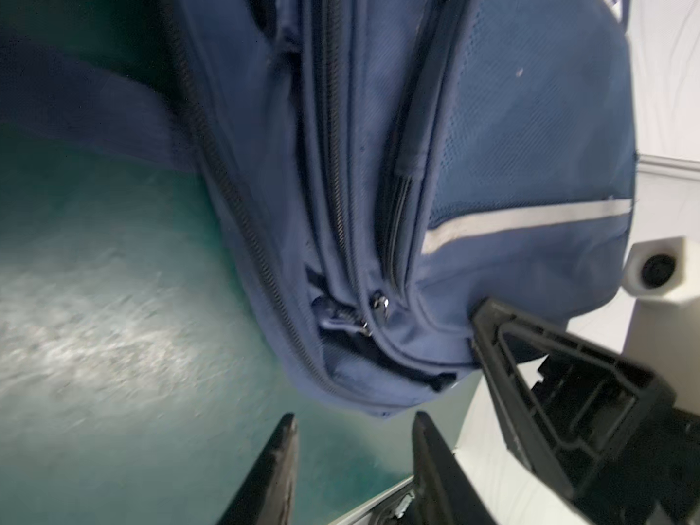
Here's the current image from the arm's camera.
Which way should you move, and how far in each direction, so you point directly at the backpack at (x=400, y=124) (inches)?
0.6 in to the right / 2.9 in up
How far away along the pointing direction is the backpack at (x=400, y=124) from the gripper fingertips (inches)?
2.5 in
